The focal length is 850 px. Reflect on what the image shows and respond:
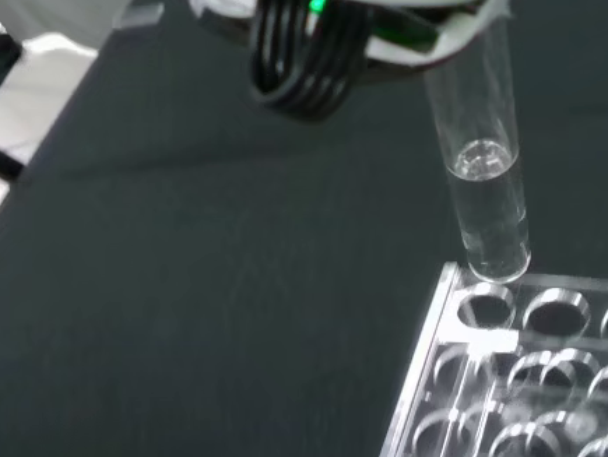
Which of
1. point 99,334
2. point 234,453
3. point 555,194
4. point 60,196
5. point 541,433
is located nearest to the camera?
point 541,433

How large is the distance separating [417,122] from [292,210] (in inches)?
3.51

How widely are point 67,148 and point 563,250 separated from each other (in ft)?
1.169

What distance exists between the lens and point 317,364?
39.3 centimetres

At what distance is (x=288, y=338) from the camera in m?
0.409

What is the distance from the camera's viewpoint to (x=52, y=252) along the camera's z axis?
0.519 meters

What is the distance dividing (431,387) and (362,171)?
0.162 metres

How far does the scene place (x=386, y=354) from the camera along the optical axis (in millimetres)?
384

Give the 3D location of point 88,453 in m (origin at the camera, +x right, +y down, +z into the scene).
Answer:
(-0.100, 0.105, 0.402)

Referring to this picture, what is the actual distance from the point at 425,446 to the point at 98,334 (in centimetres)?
19.8

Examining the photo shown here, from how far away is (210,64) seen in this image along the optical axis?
1.998 ft

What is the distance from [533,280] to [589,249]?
0.030 m

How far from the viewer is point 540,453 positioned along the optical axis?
1.062 ft

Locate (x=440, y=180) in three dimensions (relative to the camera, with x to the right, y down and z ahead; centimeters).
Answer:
(7.2, -2.5, 44.9)

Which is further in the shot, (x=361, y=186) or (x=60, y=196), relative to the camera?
(x=60, y=196)

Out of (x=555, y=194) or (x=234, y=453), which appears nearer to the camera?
(x=234, y=453)

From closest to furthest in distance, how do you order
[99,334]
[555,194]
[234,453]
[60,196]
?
1. [234,453]
2. [555,194]
3. [99,334]
4. [60,196]

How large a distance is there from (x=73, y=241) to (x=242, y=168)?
0.367ft

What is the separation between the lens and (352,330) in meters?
0.400

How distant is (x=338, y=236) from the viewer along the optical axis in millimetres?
445

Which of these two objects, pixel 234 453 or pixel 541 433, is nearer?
pixel 541 433

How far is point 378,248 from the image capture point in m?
0.430

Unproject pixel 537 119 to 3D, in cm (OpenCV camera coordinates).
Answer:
(12.5, -5.8, 45.6)
